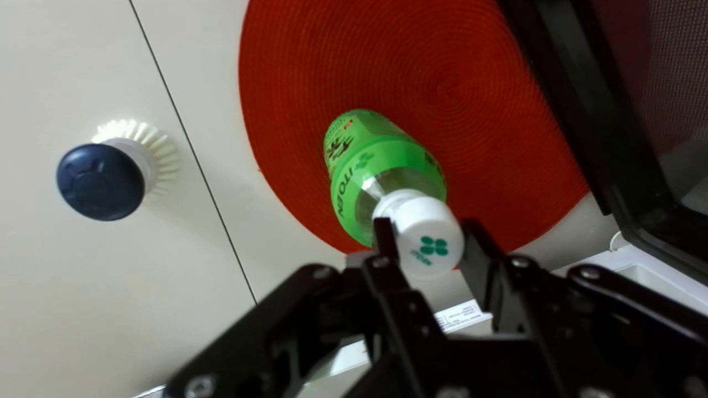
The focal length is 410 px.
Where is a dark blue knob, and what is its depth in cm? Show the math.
Position in the image: (99, 177)
Edges: (84, 215), (117, 149)
Apparent size = √((117 - 84)² + (215 - 149)²) = 74 px
Real size ≈ 5.5 cm
Depth = focal length × real size / apparent size = 410 × 5.5 / 74 = 30.5 cm
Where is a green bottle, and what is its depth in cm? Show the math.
Position in the image: (387, 177)
Edges: (335, 211), (443, 177)
Apparent size = √((443 - 335)² + (211 - 177)²) = 113 px
Real size ≈ 6.3 cm
Depth = focal length × real size / apparent size = 410 × 6.3 / 113 = 22.9 cm
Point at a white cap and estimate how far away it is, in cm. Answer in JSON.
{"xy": [426, 225], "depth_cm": 16.2}
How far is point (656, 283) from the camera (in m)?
0.367
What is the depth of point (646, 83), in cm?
38.3
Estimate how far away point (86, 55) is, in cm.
32.6
